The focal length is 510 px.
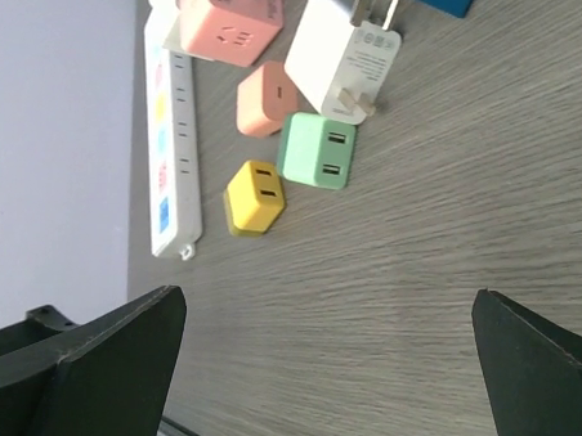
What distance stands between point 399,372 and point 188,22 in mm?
295

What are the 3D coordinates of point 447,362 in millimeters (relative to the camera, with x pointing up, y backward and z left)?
(-63, -213, -69)

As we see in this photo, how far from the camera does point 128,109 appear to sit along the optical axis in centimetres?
88.6

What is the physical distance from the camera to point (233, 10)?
364mm

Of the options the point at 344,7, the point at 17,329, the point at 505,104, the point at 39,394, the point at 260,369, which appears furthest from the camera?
the point at 17,329

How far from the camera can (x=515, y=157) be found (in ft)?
0.63

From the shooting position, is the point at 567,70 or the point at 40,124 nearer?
the point at 567,70

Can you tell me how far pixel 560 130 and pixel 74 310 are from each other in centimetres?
77.1

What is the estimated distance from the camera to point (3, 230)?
76.8cm

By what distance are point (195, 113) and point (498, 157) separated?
0.39 meters

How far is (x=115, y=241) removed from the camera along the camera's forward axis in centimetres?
83.8

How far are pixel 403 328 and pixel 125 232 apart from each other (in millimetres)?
690

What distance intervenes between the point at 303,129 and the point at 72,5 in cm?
75.3

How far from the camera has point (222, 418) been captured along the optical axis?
0.42 metres

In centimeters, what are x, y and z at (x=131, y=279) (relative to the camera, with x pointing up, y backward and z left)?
(-8.8, -72.9, 22.3)

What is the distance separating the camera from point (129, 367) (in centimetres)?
11.5

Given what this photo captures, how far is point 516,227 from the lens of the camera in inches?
7.44

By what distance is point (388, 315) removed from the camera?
250 mm

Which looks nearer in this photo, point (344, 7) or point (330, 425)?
point (344, 7)

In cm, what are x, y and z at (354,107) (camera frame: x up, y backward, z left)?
(5.8, -26.6, -3.4)

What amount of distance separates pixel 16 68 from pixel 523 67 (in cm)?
82.2

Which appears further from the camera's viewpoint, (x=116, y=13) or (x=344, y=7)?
(x=116, y=13)

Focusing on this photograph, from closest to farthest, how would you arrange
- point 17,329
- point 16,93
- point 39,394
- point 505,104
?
1. point 39,394
2. point 505,104
3. point 17,329
4. point 16,93
